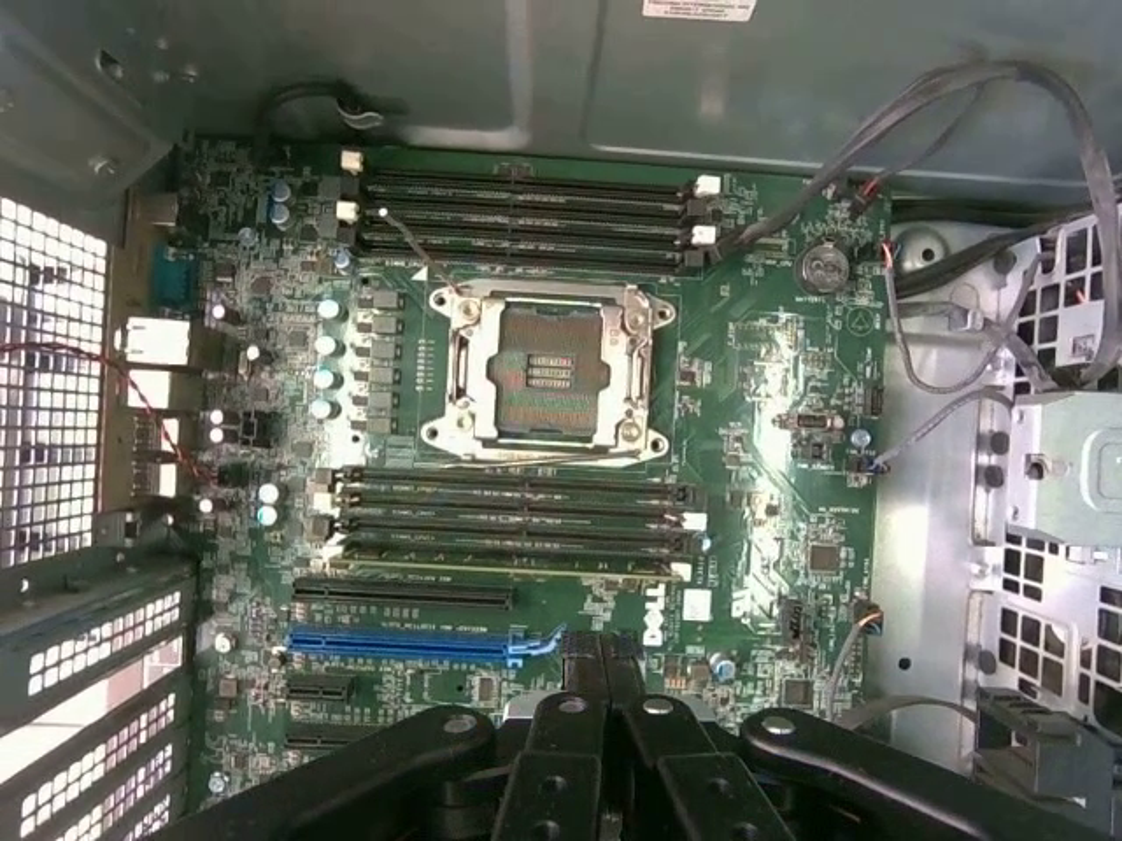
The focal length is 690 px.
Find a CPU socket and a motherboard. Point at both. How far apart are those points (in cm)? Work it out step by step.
CPU socket: pixel (547, 358), depth ≈ 28.9 cm
Motherboard: pixel (497, 424), depth ≈ 28.7 cm
Offset in the image plane ≈ 3.5 cm
Depth offset = 28.9 − 28.7 = 0.2 cm
Straight-line distance = √(offset in the image plane² + depth offset²) = √(3.5² + 0.2²) = 3.5 cm
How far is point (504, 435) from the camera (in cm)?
28.8
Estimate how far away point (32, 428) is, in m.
0.217
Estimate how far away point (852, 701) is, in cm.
29.4
